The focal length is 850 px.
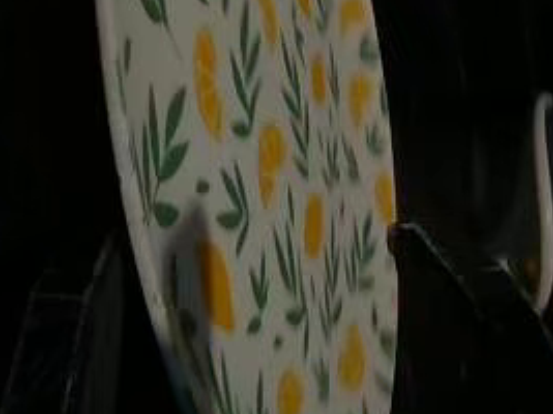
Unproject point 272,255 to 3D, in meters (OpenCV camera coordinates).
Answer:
(-0.001, 0.011, 0.192)

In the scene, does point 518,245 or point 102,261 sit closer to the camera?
point 102,261

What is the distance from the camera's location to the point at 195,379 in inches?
4.71

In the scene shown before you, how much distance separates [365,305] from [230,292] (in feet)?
0.277

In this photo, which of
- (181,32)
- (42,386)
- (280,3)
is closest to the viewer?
(42,386)

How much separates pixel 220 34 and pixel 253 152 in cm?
2.8

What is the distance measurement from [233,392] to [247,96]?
68 millimetres

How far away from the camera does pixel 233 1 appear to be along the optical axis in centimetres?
18.8

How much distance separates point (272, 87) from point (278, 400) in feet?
0.244

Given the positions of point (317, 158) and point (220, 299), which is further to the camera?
point (317, 158)

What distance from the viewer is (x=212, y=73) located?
172mm

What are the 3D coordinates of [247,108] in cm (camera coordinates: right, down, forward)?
(-0.7, -2.2, 19.0)

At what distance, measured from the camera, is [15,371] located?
74 mm

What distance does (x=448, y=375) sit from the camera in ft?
0.298

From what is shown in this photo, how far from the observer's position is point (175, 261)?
138 millimetres

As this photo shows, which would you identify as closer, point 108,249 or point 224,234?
point 108,249

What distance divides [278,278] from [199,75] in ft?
0.175

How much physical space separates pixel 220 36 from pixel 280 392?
7.7cm

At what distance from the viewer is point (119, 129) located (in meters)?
0.101

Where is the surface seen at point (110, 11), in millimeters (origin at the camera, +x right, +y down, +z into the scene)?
(-20, -24, 101)

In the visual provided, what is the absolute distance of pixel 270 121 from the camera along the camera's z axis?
0.202 m

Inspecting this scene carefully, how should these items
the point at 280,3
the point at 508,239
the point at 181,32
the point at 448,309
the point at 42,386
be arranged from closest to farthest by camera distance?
the point at 42,386 < the point at 448,309 < the point at 181,32 < the point at 280,3 < the point at 508,239

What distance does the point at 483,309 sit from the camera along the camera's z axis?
8.7 centimetres
